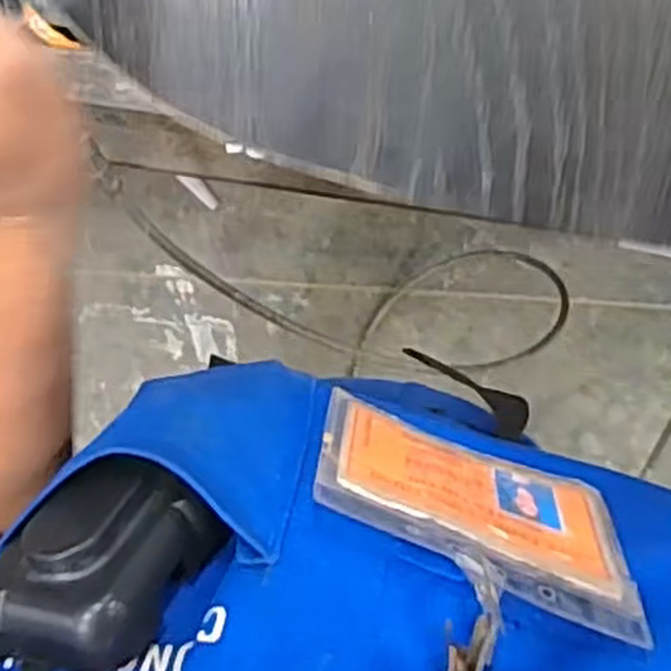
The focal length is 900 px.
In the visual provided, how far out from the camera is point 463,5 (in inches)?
11.91

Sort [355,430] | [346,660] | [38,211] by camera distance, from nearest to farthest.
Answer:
[346,660] → [38,211] → [355,430]

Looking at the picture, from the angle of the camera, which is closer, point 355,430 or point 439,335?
point 355,430

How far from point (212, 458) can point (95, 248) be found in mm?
1189

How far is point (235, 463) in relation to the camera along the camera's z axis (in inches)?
11.00

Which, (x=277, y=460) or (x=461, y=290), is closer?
(x=277, y=460)

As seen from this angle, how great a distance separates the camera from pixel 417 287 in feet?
4.69

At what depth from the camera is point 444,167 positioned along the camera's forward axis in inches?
12.92

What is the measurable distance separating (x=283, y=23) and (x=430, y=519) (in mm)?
173

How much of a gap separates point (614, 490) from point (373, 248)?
1126mm

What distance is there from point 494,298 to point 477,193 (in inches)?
44.45

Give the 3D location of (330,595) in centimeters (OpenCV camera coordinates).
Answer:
(-0.2, 7.1, 26.0)

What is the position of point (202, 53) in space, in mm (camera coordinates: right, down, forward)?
(-48, -102, 318)

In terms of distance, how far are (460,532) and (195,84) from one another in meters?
0.18

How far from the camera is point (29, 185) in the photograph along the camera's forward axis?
0.863 ft

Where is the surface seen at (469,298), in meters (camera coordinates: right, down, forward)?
(0.208, -0.060, 1.445)

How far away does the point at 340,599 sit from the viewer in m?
0.26

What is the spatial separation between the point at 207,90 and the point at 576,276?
4.034 feet

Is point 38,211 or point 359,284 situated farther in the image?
point 359,284

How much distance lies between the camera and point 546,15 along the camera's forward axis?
30.2 centimetres

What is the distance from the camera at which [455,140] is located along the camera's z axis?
32.4cm

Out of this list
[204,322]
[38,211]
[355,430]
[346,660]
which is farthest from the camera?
[204,322]

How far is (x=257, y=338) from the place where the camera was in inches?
56.94
